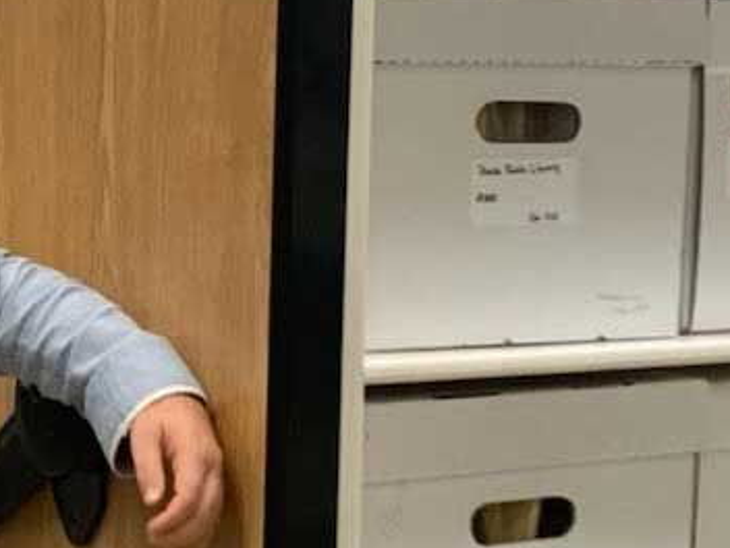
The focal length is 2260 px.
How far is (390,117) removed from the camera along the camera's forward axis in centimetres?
189

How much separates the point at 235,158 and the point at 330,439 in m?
0.24

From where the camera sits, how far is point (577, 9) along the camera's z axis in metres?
1.96

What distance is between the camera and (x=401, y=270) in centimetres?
192

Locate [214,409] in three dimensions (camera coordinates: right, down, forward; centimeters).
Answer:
(-12, 11, 187)

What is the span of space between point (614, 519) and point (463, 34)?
1.52 ft

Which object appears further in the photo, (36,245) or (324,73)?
(36,245)

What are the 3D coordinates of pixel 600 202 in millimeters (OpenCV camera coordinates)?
(205, -63, 2017)

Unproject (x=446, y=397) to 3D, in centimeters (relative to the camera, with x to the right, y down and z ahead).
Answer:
(7, 11, 194)

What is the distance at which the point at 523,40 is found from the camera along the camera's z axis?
1935 mm

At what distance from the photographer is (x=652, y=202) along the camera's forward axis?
6.73 ft

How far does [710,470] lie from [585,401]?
188mm

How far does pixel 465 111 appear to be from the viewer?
1926 mm

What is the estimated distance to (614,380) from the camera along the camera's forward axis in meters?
2.06

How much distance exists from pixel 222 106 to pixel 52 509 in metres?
0.47

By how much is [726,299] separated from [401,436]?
384 millimetres

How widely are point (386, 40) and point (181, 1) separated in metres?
0.17

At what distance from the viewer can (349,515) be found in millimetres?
1825

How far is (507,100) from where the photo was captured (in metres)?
1.94
